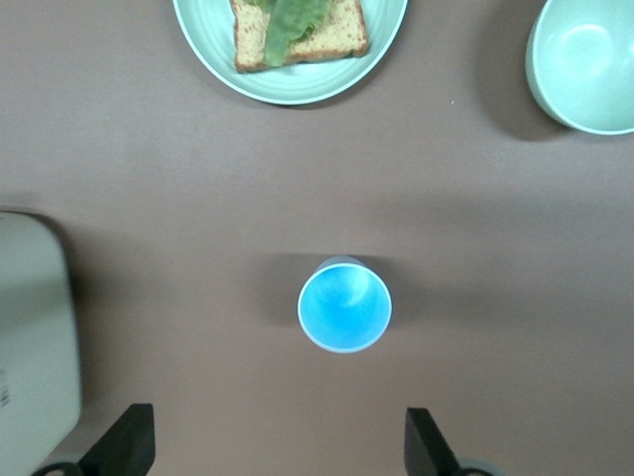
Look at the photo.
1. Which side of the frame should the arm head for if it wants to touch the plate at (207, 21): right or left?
Left.
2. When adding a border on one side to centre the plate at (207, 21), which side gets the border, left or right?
Left.
